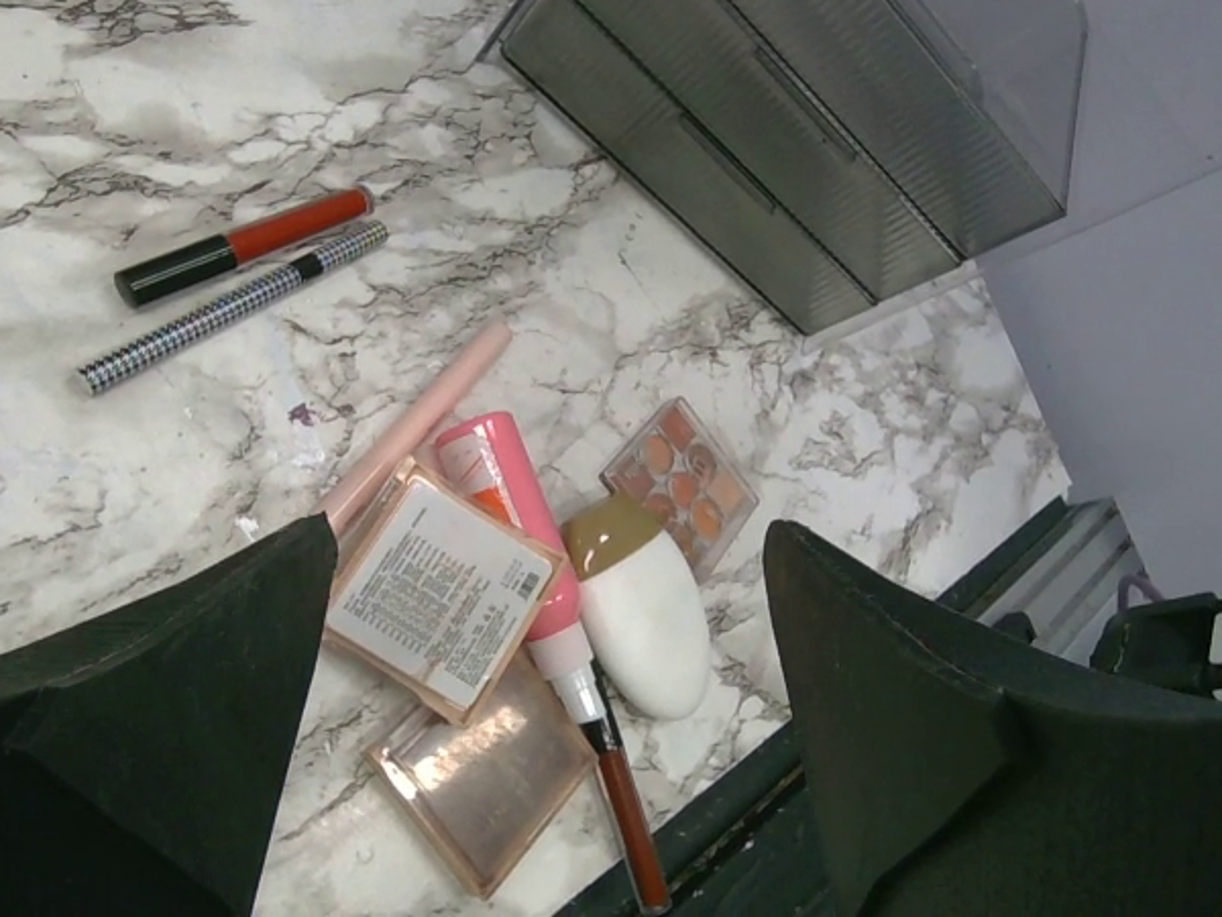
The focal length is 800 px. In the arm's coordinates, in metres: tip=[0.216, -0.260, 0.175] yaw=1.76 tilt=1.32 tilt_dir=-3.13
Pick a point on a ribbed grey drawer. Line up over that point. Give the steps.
Ribbed grey drawer: at (561, 49)
Going straight down, the gripper lands at: (293, 640)
Error right in the image ≈ 0.076 m
Error up in the image ≈ 0.281 m
Image right, in the arm's axes = (cos(yaw), sin(yaw)) = (cos(1.76), sin(1.76)) = (-0.188, 0.982)
Image up, in the arm's axes = (-sin(yaw), cos(yaw)) = (-0.982, -0.188)
Move = error right × image right + error up × image up = 0.076 × (-0.188, 0.982) + 0.281 × (-0.982, -0.188) = (-0.290, 0.022) m
Target = tip + move = (0.216, -0.260) + (-0.290, 0.022) = (-0.074, -0.238) m
Distance to move = √((-0.290)² + 0.022²) = 0.291 m
Already lined up (within 0.02 m)? 0.291 ≥ 0.02, so no
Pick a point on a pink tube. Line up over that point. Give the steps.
Pink tube: at (483, 457)
Going straight down, the gripper lands at: (293, 640)
Error right in the image ≈ 0.053 m
Error up in the image ≈ 0.068 m
Image right, in the arm's axes = (cos(yaw), sin(yaw)) = (cos(1.76), sin(1.76)) = (-0.188, 0.982)
Image up, in the arm's axes = (-sin(yaw), cos(yaw)) = (-0.982, -0.188)
Move = error right × image right + error up × image up = 0.053 × (-0.188, 0.982) + 0.068 × (-0.982, -0.188) = (-0.077, 0.039) m
Target = tip + move = (0.216, -0.260) + (-0.077, 0.039) = (0.139, -0.221) m
Distance to move = √((-0.077)² + 0.039²) = 0.086 m
Already lined up (within 0.02 m)? 0.086 ≥ 0.02, so no
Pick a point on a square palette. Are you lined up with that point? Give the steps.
Square palette: at (673, 467)
Going straight down, the gripper lands at: (293, 640)
Error right in the image ≈ 0.167 m
Error up in the image ≈ 0.095 m
Image right, in the arm's axes = (cos(yaw), sin(yaw)) = (cos(1.76), sin(1.76)) = (-0.188, 0.982)
Image up, in the arm's axes = (-sin(yaw), cos(yaw)) = (-0.982, -0.188)
Move = error right × image right + error up × image up = 0.167 × (-0.188, 0.982) + 0.095 × (-0.982, -0.188) = (-0.125, 0.146) m
Target = tip + move = (0.216, -0.260) + (-0.125, 0.146) = (0.091, -0.114) m
Distance to move = √((-0.125)² + 0.146²) = 0.192 m
Lined up (within 0.02 m)? 0.192 ≥ 0.02, so no
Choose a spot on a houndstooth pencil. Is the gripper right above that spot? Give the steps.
Houndstooth pencil: at (113, 367)
Going straight down, the gripper lands at: (293, 640)
Error right in the image ≈ -0.071 m
Error up in the image ≈ 0.079 m
Image right, in the arm's axes = (cos(yaw), sin(yaw)) = (cos(1.76), sin(1.76)) = (-0.188, 0.982)
Image up, in the arm's axes = (-sin(yaw), cos(yaw)) = (-0.982, -0.188)
Move = error right × image right + error up × image up = -0.071 × (-0.188, 0.982) + 0.079 × (-0.982, -0.188) = (-0.064, -0.085) m
Target = tip + move = (0.216, -0.260) + (-0.064, -0.085) = (0.152, -0.345) m
Distance to move = √((-0.064)² + (-0.085)²) = 0.106 m
Lined up (within 0.02 m)? 0.106 ≥ 0.02, so no
